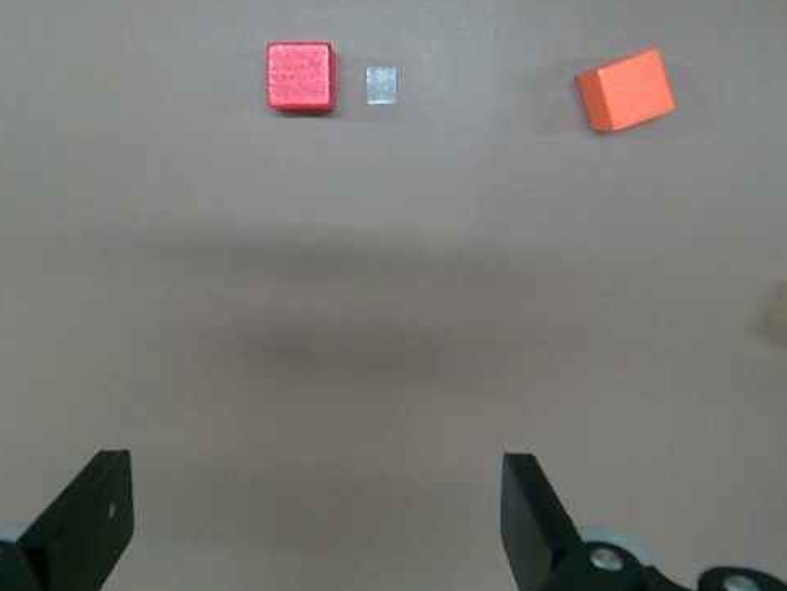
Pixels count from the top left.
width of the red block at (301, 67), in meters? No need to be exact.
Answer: 0.05
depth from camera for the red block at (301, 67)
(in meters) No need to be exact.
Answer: 0.49
